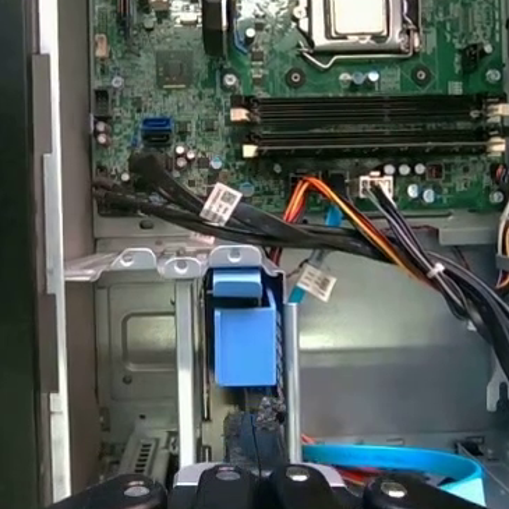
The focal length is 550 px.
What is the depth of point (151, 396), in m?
0.341
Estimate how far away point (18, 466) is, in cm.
16.9
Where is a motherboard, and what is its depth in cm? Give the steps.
Pixel: (292, 28)
Edges: (94, 46), (502, 46)
Apparent size = 502 - 94 = 408 px
Physical size ≈ 24.5 cm
Distance from the camera = focal length * physical size / apparent size = 550 * 24.5 / 408 = 33.0 cm
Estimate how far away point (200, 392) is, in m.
0.193
